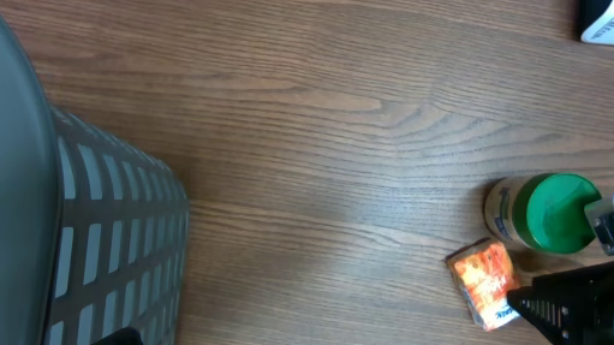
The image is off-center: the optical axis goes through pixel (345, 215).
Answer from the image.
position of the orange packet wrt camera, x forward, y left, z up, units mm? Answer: (365, -127, -49)
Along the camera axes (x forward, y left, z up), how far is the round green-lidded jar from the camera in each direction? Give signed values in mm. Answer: (308, -150, 9)
